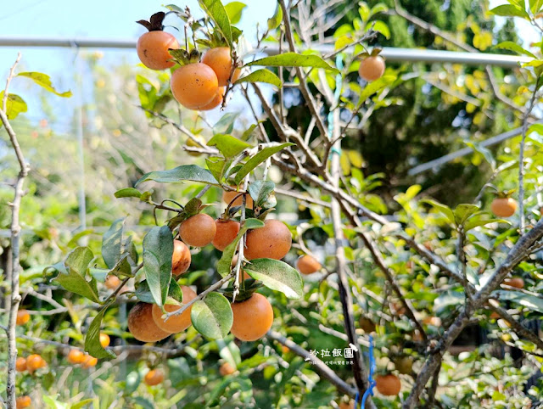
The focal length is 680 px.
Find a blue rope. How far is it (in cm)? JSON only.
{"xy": [336, 101], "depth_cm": 109.0}
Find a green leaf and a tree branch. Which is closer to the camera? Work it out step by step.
Green leaf: at (293, 61), depth ≈ 71.9 cm
Tree branch: at (315, 363), depth ≈ 97.3 cm
Depths: 71.9 < 97.3
Closer to the camera: green leaf
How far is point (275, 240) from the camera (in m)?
0.673
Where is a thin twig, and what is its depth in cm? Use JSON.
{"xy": [522, 159], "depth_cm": 93.8}
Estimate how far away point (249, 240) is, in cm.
67.7
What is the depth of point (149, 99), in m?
1.029
